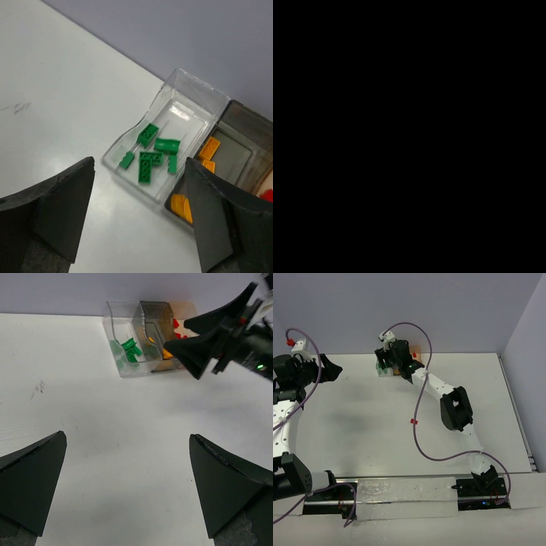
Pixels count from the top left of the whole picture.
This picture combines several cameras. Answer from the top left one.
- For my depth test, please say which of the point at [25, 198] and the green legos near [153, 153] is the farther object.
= green legos near [153, 153]
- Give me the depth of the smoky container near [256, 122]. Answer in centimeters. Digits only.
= 27.7
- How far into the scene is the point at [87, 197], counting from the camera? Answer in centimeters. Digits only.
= 13.7
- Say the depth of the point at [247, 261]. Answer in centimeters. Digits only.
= 6.3
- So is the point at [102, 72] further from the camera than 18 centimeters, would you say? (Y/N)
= Y
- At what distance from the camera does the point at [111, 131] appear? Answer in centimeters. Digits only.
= 32.3
